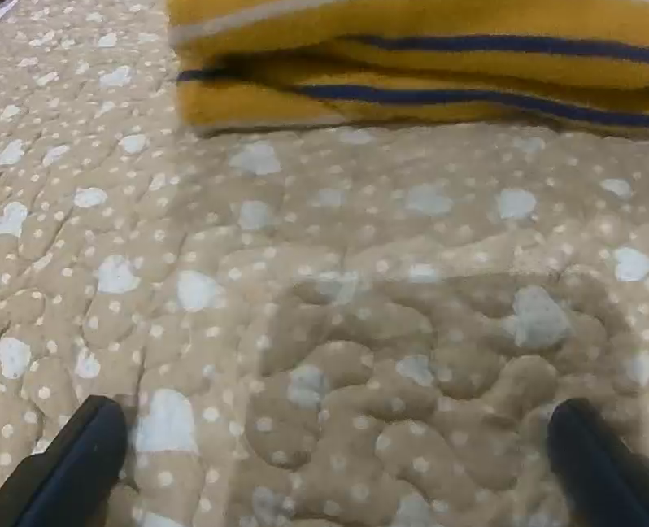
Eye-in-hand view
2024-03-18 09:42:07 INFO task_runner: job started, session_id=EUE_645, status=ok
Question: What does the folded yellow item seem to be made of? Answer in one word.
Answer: Fabric

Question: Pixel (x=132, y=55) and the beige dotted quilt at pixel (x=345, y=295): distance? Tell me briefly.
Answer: About 0.182 metres.

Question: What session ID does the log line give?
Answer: The session ID in the log line is EUE_645.

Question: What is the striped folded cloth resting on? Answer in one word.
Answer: Quilt

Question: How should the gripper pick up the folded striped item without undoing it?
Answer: Grip all the folded layers together and lift slowly so they stay stacked.

